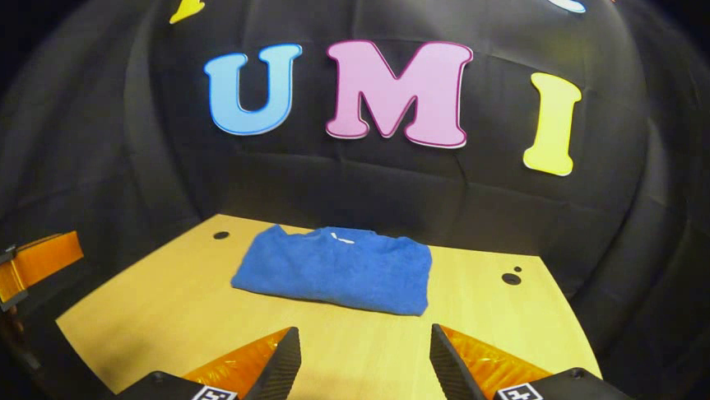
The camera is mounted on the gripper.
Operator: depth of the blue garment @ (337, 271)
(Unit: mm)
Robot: 587 mm.
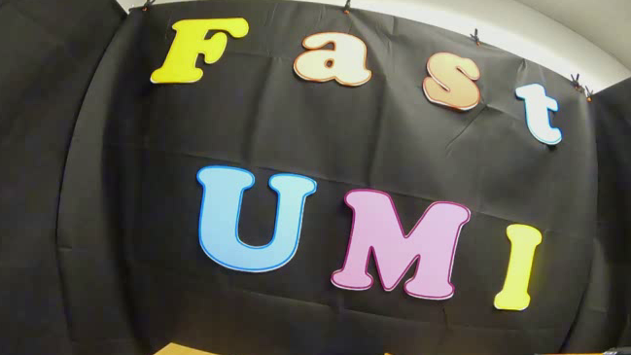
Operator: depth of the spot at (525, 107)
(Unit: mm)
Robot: 928 mm.
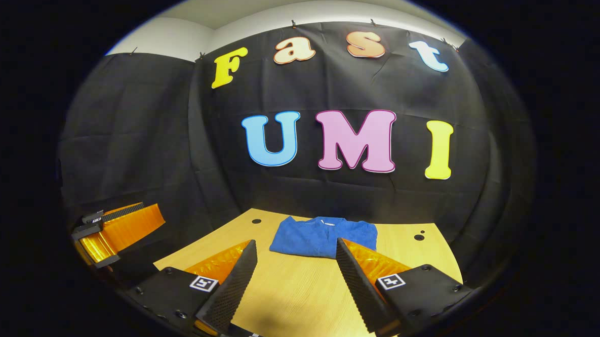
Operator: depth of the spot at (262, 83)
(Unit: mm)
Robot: 751 mm.
